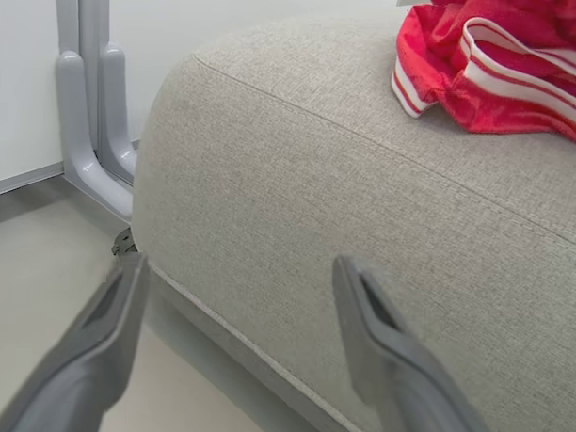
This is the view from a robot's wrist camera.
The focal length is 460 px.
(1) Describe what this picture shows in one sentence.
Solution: Two open grey gripper fingers face the side of a rounded, grey upholstered piece of furniture with a red and white striped cloth item on top, beside a white wall and a pale floor.
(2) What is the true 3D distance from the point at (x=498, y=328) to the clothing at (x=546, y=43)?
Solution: 174 mm.
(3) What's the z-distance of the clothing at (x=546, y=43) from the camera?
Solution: 303 mm.
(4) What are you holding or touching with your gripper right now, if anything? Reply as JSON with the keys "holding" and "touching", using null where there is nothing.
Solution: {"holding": null, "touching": null}
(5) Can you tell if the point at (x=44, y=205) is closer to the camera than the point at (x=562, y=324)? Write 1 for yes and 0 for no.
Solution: 0
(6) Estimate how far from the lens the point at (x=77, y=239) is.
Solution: 636 mm.
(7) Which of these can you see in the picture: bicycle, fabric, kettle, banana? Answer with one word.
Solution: Fabric
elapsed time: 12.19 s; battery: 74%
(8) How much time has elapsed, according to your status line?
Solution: 12.19 s
